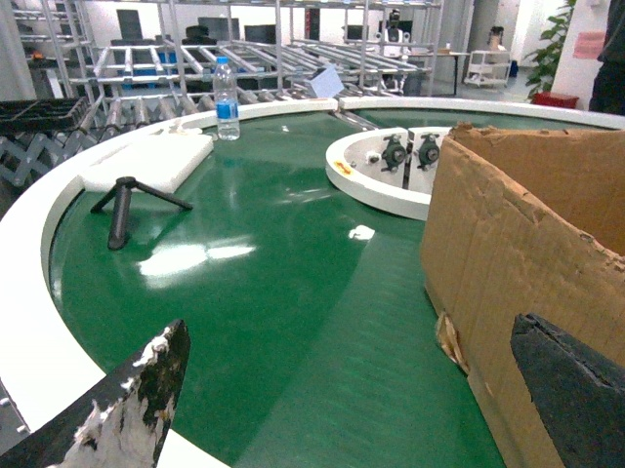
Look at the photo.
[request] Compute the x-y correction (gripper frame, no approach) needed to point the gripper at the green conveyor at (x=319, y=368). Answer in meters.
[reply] left by 0.009 / down by 0.233
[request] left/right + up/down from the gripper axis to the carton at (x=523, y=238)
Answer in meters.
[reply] right by 0.127 / down by 0.061
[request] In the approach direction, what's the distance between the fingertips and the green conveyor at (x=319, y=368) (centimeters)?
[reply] 19.6
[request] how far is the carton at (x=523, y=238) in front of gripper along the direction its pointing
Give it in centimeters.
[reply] 15.2
